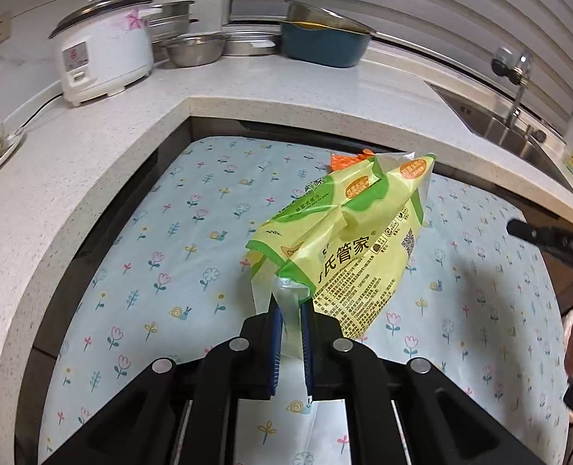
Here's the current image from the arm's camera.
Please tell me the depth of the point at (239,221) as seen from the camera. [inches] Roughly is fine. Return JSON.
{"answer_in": 12}
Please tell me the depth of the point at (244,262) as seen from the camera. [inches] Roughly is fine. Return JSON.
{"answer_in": 10}
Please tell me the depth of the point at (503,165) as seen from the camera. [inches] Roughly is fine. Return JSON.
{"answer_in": 13}
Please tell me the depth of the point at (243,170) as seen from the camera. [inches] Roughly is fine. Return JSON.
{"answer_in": 14}
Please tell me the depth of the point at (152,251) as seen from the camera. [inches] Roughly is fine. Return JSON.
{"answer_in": 10}
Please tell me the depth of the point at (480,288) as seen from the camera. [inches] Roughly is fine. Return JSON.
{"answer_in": 10}
